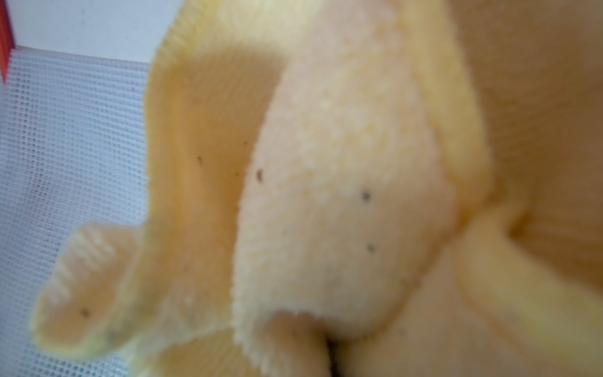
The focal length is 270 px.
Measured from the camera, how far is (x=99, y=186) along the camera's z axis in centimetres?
14.3

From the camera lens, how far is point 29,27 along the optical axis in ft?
0.461

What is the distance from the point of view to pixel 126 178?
0.132 m

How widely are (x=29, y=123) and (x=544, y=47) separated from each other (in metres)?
0.238

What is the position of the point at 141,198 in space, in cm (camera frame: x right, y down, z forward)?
(-7.6, 0.4, 13.0)

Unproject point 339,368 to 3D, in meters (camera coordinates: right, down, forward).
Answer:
(0.011, 0.048, 0.078)

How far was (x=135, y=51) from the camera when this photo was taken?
0.110m

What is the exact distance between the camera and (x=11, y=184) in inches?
7.24

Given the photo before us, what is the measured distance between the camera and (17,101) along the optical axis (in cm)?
16.2

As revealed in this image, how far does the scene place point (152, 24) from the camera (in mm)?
102

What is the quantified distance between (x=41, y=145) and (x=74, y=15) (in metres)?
0.080

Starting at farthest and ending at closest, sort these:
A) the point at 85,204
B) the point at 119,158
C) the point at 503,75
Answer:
the point at 85,204, the point at 119,158, the point at 503,75

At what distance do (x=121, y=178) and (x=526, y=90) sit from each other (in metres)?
0.159

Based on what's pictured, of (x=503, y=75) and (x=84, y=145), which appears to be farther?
(x=84, y=145)

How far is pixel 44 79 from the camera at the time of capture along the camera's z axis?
0.145 metres

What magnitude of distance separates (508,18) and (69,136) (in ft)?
0.631

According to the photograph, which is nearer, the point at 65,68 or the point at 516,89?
the point at 516,89

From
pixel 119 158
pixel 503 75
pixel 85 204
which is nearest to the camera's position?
pixel 503 75

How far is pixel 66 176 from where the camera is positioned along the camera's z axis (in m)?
0.155

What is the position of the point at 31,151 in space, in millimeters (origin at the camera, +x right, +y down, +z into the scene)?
(-163, -21, 167)

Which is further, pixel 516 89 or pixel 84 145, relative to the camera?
pixel 84 145

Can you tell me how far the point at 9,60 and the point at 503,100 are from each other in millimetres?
240
